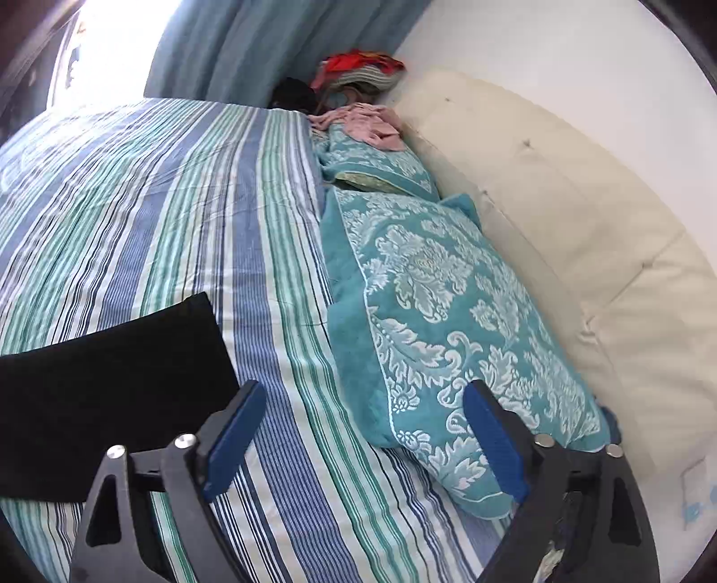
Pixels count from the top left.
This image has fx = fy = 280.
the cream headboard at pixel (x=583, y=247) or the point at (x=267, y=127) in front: cream headboard at pixel (x=583, y=247)
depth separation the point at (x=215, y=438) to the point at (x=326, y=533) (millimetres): 140
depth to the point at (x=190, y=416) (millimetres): 237
